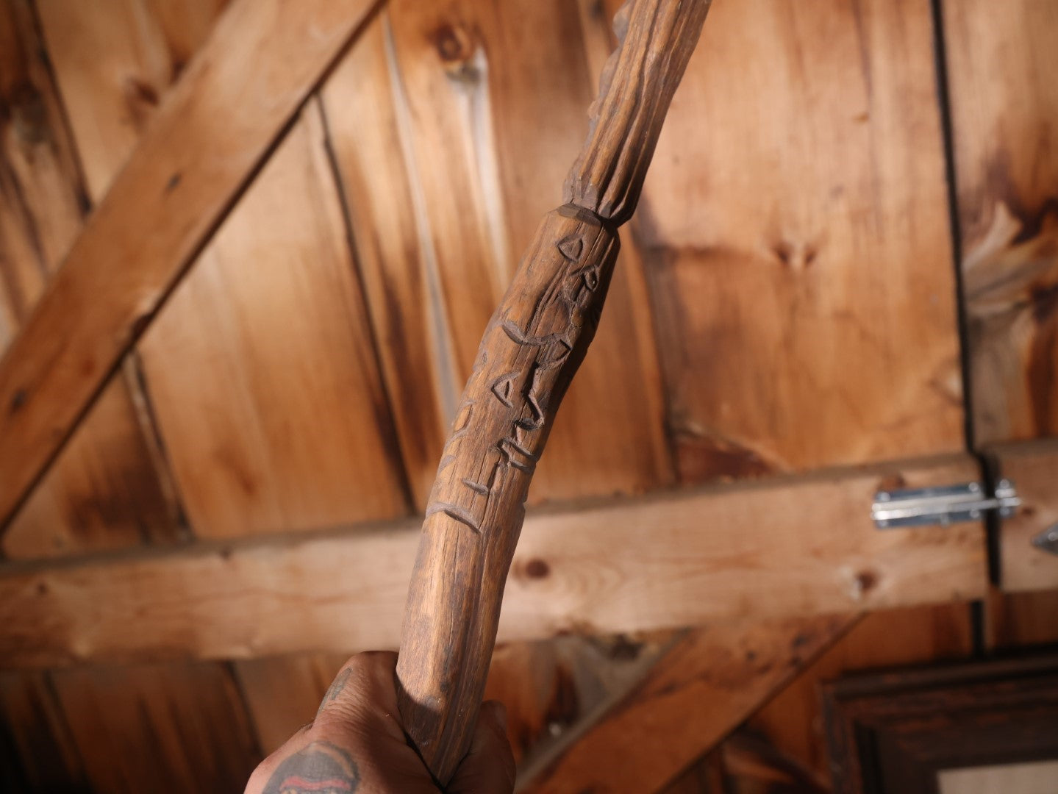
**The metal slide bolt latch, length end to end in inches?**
5.3

